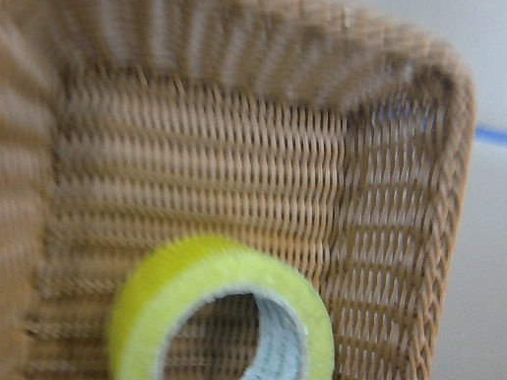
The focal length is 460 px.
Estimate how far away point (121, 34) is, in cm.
21.6
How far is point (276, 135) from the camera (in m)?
0.27
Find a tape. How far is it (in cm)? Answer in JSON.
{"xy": [190, 273], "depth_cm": 21.9}
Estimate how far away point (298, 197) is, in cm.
27.5
